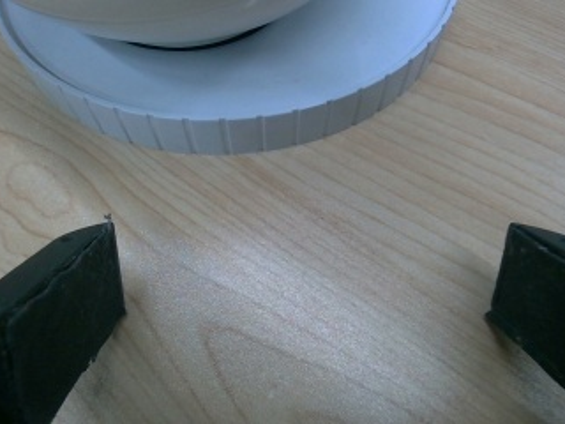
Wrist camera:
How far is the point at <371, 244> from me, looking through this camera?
4.0 inches from the camera.
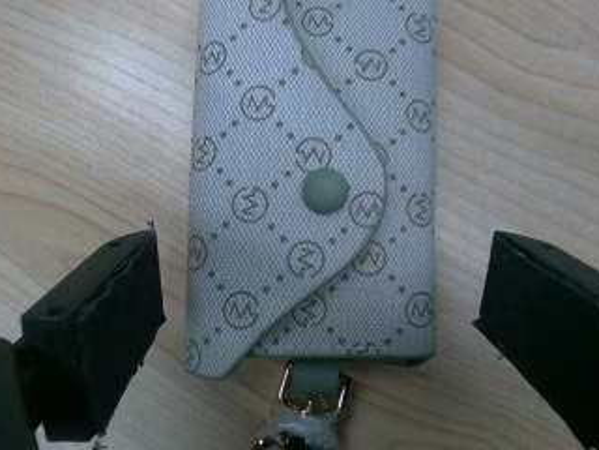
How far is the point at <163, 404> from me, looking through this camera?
4.5 inches from the camera.
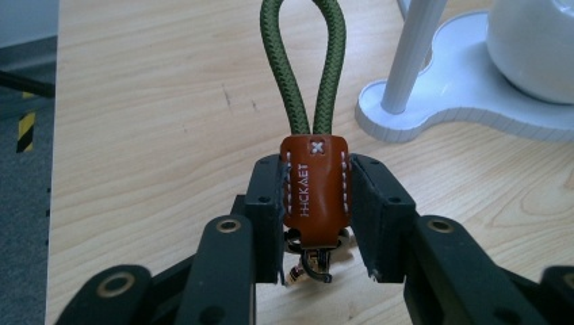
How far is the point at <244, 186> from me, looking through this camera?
8.6 inches from the camera.
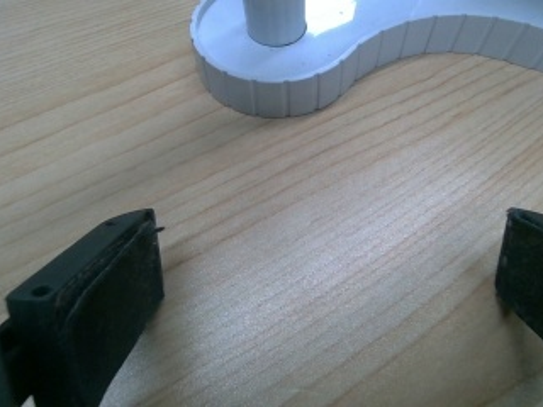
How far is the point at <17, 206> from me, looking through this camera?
4.5 inches from the camera.
